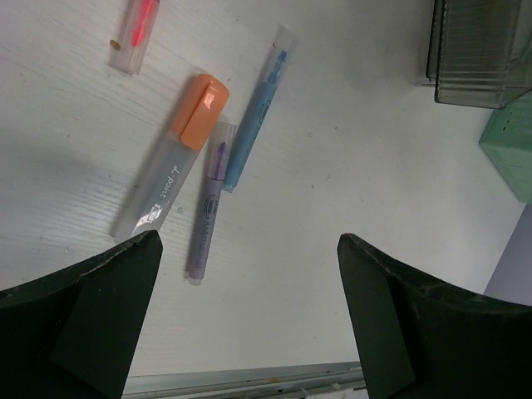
1. Would a person carrying the pink pen at (128, 57) over to the purple pen at (224, 132) have to move it toward the right or the left side of the photo?
right
2. Does the blue pen at (283, 47) appear to the left of the jaws? Return a boolean.
false
3. If the blue pen at (283, 47) marks the destination, how far should the orange-capped highlighter at (176, 154) travel left/right, up/down and forward/back as the camera sees it? Use cm.
right by 6.7cm / up by 8.1cm / forward by 3.4cm
4. Would a 4cm forward shift leave the gripper's fingertips short of the pink pen at (128, 57)? Return a boolean.
true
5. quick one: in the image, would the purple pen at (224, 132) go down or up to get to the blue pen at (283, 47)?
up
